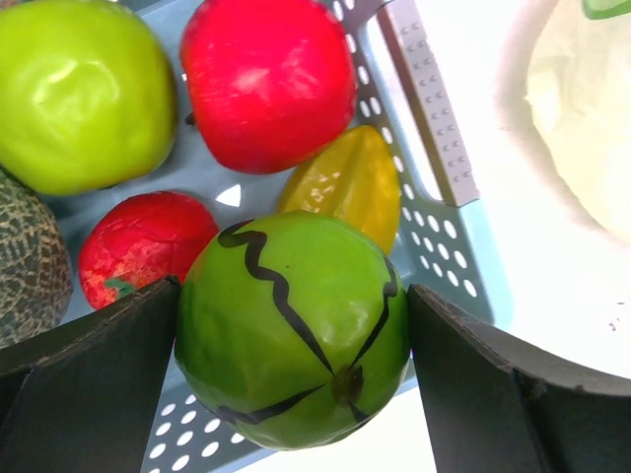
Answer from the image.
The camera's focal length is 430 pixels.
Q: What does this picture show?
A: A dark two-fingered gripper holds a striped green toy watermelon over a blue basket of shiny toy fruit on a white surface.
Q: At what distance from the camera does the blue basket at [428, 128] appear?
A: approximately 161mm
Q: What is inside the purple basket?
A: The basket is blue; it holds toy fruit.
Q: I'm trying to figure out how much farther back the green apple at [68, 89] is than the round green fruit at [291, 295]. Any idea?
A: approximately 35mm
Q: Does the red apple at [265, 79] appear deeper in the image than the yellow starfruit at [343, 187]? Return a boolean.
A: false
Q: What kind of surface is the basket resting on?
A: It rests on a plain white surface.
